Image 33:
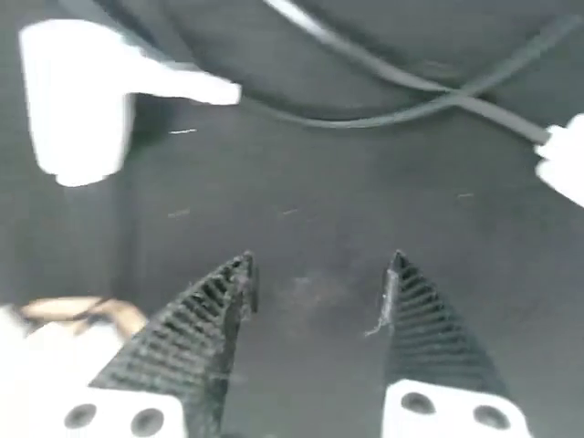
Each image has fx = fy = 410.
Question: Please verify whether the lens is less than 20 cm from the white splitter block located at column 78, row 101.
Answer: Yes

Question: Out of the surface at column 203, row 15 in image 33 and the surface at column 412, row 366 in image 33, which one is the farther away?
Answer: The surface at column 203, row 15 in image 33

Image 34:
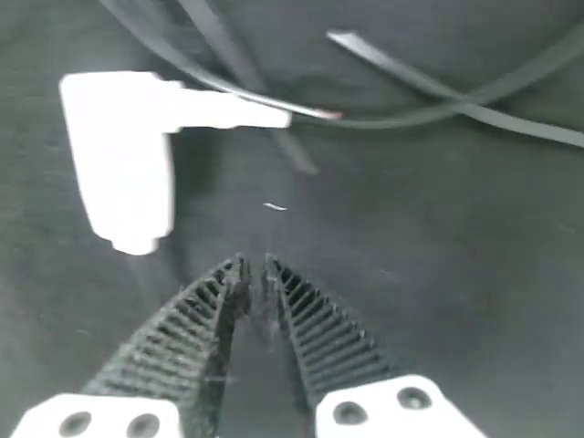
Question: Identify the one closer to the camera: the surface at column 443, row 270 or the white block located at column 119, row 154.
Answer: The white block located at column 119, row 154

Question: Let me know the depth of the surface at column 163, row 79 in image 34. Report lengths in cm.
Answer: Roughly 13.8 cm

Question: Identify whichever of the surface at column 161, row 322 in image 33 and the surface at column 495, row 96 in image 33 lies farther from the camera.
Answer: The surface at column 495, row 96 in image 33

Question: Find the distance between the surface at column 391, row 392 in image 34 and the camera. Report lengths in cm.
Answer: Roughly 7.7 cm

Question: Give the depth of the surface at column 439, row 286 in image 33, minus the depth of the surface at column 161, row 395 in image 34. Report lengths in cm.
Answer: 11.9 cm

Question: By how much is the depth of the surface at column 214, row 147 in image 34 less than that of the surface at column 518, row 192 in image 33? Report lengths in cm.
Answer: 3.1 cm

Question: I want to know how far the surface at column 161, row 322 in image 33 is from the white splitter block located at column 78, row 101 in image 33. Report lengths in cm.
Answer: Roughly 10.2 cm

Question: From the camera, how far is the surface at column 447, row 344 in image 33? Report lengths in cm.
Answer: Roughly 9.1 cm

